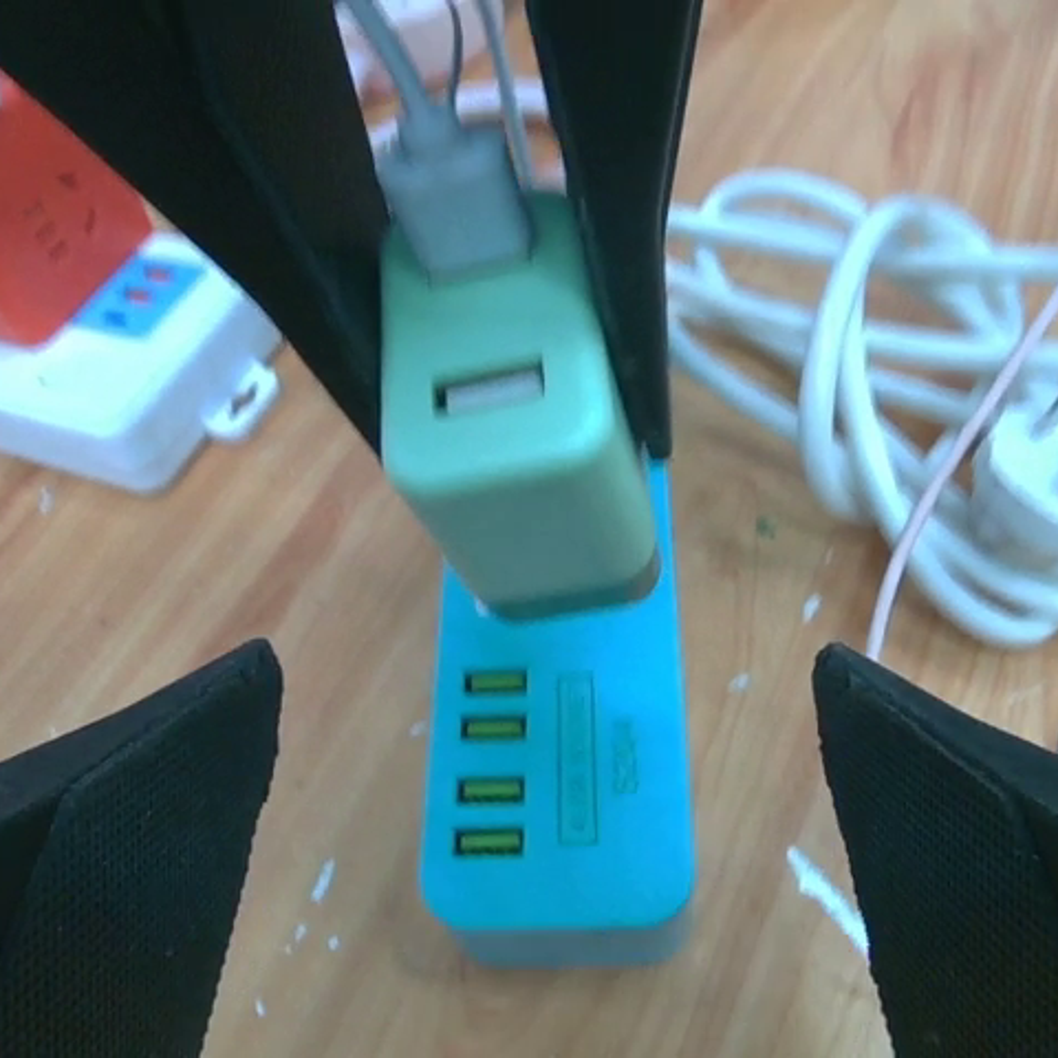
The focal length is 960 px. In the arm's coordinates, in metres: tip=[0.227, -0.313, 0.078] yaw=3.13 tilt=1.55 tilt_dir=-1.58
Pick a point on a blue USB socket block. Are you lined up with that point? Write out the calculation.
Blue USB socket block: at (560, 794)
Going straight down, the gripper lands at: (543, 656)
Offset right in the image ≈ -0.003 m
Offset up in the image ≈ -0.007 m
Image right, in the arm's axes = (cos(yaw), sin(yaw)) = (cos(3.13), sin(3.13)) = (-1.000, 0.012)
Image up, in the arm's axes = (-sin(yaw), cos(yaw)) = (-0.012, -1.000)
Move = offset right × image right + offset up × image up = -0.003 × (-1.000, 0.012) + (-0.007) × (-0.012, -1.000) = (0.003, 0.007) m
Target = tip + move = (0.227, -0.313) + (0.003, 0.007) = (0.230, -0.306) m
Length of the move = √(0.003² + 0.007²) = 0.008 m
Lined up (within 0.02 m)? 0.008 < 0.02, so yes
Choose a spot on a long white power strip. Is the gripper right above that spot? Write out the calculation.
Long white power strip: at (106, 402)
Going straight down, the gripper lands at: (543, 656)
Offset right in the image ≈ -0.126 m
Offset up in the image ≈ 0.108 m
Image right, in the arm's axes = (cos(yaw), sin(yaw)) = (cos(3.13), sin(3.13)) = (-1.000, 0.012)
Image up, in the arm's axes = (-sin(yaw), cos(yaw)) = (-0.012, -1.000)
Move = offset right × image right + offset up × image up = -0.126 × (-1.000, 0.012) + 0.108 × (-0.012, -1.000) = (0.125, -0.110) m
Target = tip + move = (0.227, -0.313) + (0.125, -0.110) = (0.352, -0.423) m
Length of the move = √(0.125² + (-0.110)²) = 0.167 m
Lined up (within 0.02 m)? 0.167 ≥ 0.02, so no
